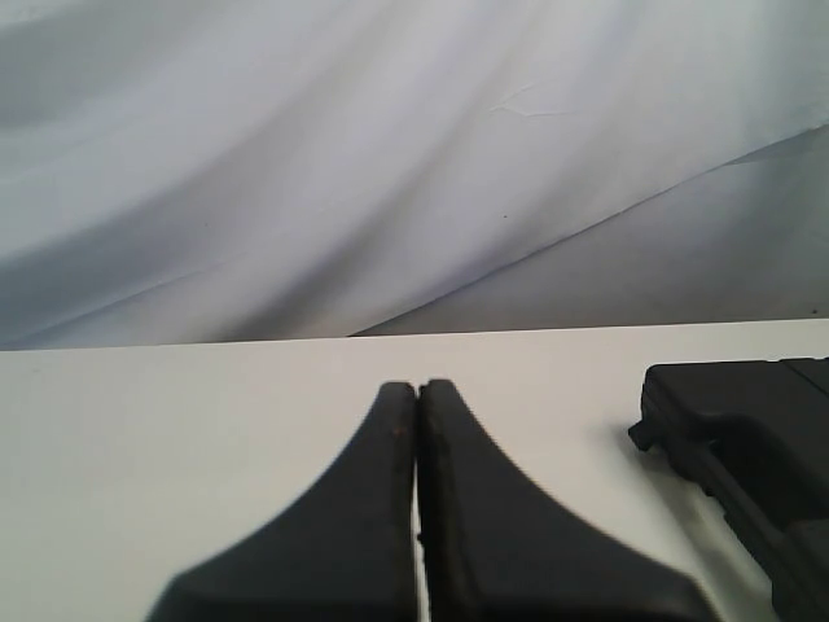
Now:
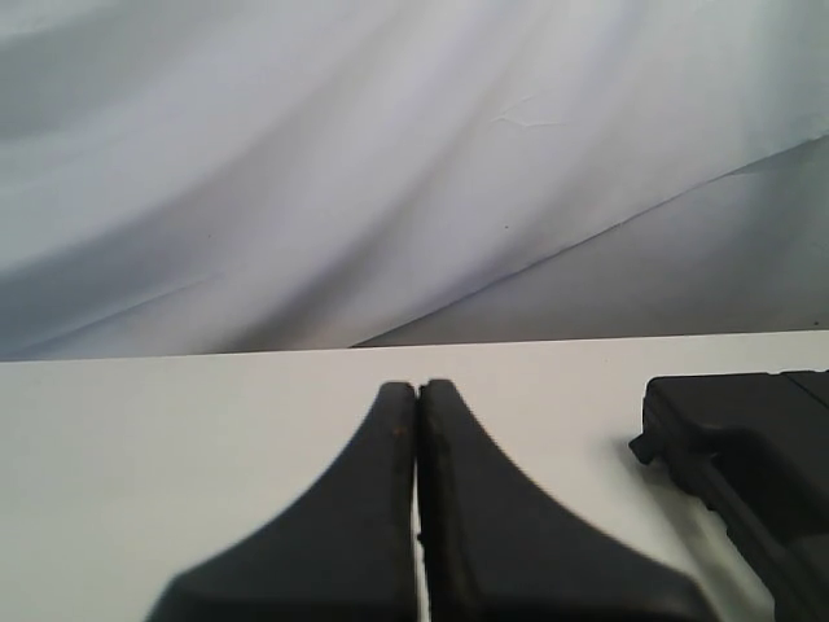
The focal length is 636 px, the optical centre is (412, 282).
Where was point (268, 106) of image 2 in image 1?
[266, 95]
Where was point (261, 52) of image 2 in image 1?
[258, 39]
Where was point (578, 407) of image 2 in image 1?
[577, 395]
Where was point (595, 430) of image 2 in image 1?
[594, 418]
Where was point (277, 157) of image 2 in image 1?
[276, 146]
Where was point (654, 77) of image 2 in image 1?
[655, 65]
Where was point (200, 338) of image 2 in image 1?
[199, 328]
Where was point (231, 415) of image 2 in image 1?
[230, 403]
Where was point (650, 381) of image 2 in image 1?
[649, 368]
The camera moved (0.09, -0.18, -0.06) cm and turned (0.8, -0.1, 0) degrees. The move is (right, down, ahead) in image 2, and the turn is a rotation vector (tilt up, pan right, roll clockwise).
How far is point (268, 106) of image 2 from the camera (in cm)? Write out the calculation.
Same point in image 1: (266, 95)
Lens distortion: small
Without the rotation = (266, 95) rotated by (-0.8, 0.1, 0) degrees = (268, 105)
Shift in y = 105 - 106 = -1 px, too small to triangulate
Depth by eye ≈ 88.2 cm
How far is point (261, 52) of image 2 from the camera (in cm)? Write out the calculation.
Same point in image 1: (258, 39)
Lens distortion: small
Without the rotation = (258, 39) rotated by (-0.8, 0.1, 0) degrees = (260, 49)
Shift in y = 49 - 52 = -3 px, too small to triangulate
Depth by eye ≈ 86.1 cm
